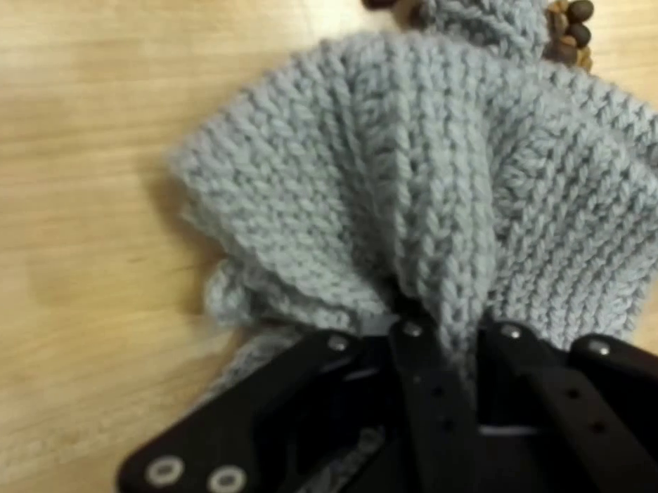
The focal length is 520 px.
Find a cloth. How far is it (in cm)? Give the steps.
Pixel: (325, 168)
Edge pixels: (416, 28), (478, 324)
Span in pixels = sqrt((478 - 416)^2 + (324 - 28)^2) = 302 px
Real span: about 7.8 cm
Distance = focal length * real span / span in pixels = 520 * 7.8 / 302 = 13.4 cm
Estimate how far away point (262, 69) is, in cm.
14.2
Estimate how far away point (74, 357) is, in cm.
13.6
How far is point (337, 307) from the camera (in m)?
0.139
